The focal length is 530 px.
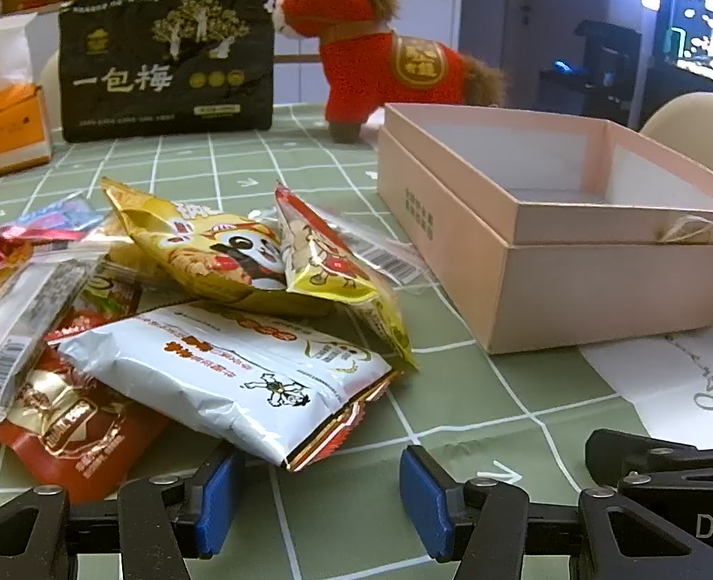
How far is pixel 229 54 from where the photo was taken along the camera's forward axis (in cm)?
49.3

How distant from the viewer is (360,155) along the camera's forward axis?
45.1cm

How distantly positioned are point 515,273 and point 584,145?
250 millimetres

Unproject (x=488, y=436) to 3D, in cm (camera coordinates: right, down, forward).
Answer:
(4.8, 5.1, 17.9)

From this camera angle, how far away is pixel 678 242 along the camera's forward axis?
8.33 inches

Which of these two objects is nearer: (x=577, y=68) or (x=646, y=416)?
(x=646, y=416)

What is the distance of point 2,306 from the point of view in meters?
0.188

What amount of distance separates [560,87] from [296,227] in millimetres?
2131

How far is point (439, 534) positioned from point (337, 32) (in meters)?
0.471

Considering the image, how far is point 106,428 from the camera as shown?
0.154m

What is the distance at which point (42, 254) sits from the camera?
0.223m

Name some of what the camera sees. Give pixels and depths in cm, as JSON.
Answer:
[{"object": "black plum bag", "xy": [171, 63], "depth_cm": 48.6}, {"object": "yellow panda packet", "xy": [213, 254], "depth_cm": 18.7}, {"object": "red plush horse", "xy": [381, 55], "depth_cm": 47.1}, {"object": "yellow-red ball-snack packet", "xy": [325, 268], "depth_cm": 19.4}, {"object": "open pink box", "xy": [587, 260], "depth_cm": 20.8}, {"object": "red packet", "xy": [71, 430], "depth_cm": 15.0}]

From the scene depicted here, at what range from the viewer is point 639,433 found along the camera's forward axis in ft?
0.604

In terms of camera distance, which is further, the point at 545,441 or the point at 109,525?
the point at 545,441

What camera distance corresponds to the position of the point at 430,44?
1.588 ft

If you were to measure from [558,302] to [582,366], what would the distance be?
0.105ft

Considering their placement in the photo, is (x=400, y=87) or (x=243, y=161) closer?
(x=243, y=161)

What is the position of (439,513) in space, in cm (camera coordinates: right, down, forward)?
(1.9, 4.8, 10.6)
